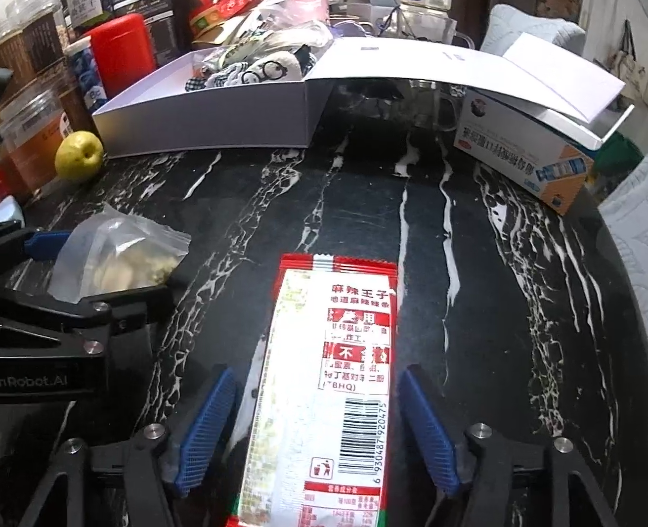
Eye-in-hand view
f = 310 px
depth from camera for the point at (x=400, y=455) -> It's roughly 101mm from the lens.
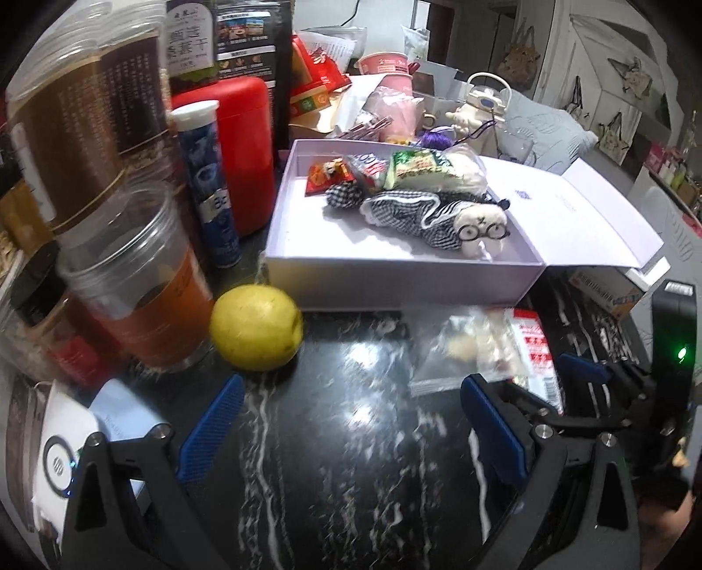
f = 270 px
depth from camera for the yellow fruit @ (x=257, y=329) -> It's roughly 142mm from the lens.
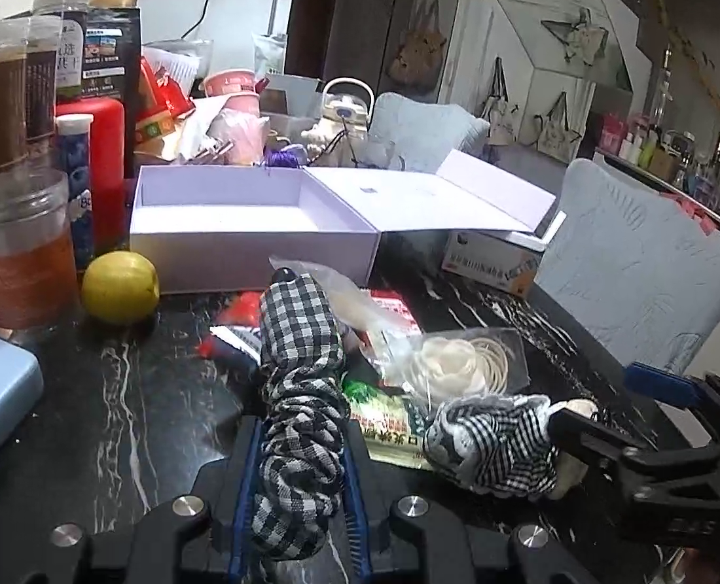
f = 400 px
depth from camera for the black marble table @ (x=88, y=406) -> It's roughly 192mm from the lens.
